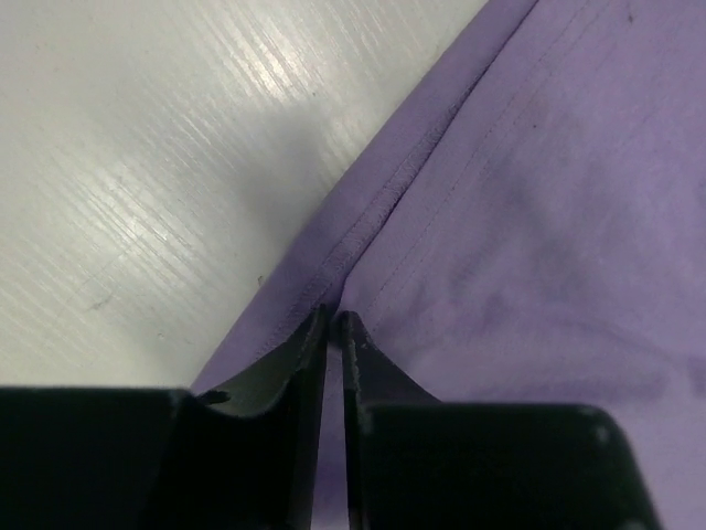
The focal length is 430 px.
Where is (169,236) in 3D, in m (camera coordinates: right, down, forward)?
(-0.059, -0.010, 0.139)

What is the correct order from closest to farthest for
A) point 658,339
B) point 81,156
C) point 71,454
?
point 71,454 → point 81,156 → point 658,339

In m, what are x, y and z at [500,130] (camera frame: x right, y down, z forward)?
(0.050, -0.046, 0.144)

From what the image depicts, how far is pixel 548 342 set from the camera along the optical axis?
17.0cm

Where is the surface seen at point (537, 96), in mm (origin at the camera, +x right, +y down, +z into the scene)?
(62, -57, 144)

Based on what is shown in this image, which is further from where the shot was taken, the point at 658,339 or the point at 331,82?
the point at 658,339

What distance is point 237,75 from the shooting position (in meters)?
0.129

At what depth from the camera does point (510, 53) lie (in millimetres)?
138

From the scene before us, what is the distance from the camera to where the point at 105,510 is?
0.031m

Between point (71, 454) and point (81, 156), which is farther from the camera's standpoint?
point (81, 156)

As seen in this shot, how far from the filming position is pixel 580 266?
162 mm

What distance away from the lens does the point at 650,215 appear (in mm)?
163

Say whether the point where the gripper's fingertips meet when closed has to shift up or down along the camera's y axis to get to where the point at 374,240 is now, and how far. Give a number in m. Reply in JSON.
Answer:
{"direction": "up", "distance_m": 0.027}

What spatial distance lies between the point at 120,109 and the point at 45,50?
23 millimetres

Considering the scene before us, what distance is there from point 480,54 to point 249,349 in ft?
0.411

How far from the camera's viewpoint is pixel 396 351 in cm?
16.0

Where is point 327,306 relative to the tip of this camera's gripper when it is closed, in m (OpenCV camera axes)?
(-0.003, -0.004, 0.002)

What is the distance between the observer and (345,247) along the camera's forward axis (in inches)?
5.77

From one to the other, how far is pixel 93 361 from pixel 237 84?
10.4 cm

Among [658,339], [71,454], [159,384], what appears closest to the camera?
[71,454]

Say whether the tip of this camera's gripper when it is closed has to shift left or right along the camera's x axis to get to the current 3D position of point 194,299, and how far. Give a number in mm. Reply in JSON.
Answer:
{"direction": "left", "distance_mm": 47}

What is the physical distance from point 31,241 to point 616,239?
20.2cm

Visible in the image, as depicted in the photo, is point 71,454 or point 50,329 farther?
point 50,329

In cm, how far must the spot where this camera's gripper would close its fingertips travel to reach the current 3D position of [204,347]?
4.7

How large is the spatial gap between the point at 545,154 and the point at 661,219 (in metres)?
0.058

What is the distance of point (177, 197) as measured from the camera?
13.6 centimetres

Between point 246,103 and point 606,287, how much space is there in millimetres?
148
